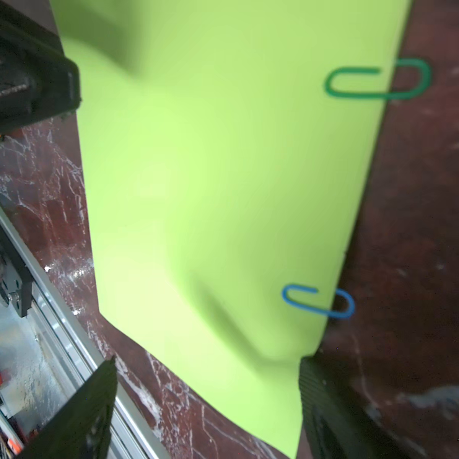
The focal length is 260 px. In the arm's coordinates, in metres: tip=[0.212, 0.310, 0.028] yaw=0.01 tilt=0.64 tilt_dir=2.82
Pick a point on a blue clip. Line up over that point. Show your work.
Blue clip: pixel (334, 314)
Spot straight below the gripper: (236, 341)
Offset right in the picture ≈ 0.035 m
Offset up in the picture ≈ 0.026 m
Picture right, in the arm's axes = (cos(yaw), sin(yaw)) = (cos(0.01), sin(0.01)) = (1.000, 0.010)
Picture up, in the arm's axes = (-sin(yaw), cos(yaw)) = (-0.010, 1.000)
Move = offset right * picture right + offset up * picture up = 0.035 * (1.000, 0.010) + 0.026 * (-0.010, 1.000) = (0.035, 0.026) m
New position = tip + move = (0.212, 0.310) + (0.035, 0.026) = (0.247, 0.336) m
Length of the move = sqrt(0.035^2 + 0.026^2) = 0.044 m
Lined up before moving (within 0.02 m)? 0.044 >= 0.02, so no
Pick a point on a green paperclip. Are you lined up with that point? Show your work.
Green paperclip: pixel (403, 62)
Spot straight below the gripper: (236, 341)
Offset right in the picture ≈ 0.043 m
Offset up in the picture ≈ 0.094 m
Picture right, in the arm's axes = (cos(yaw), sin(yaw)) = (cos(0.01), sin(0.01)) = (1.000, 0.010)
Picture up, in the arm's axes = (-sin(yaw), cos(yaw)) = (-0.010, 1.000)
Move = offset right * picture right + offset up * picture up = 0.043 * (1.000, 0.010) + 0.094 * (-0.010, 1.000) = (0.042, 0.094) m
New position = tip + move = (0.212, 0.310) + (0.042, 0.094) = (0.254, 0.404) m
Length of the move = sqrt(0.042^2 + 0.094^2) = 0.103 m
Lined up (within 0.02 m)? 0.103 >= 0.02, so no
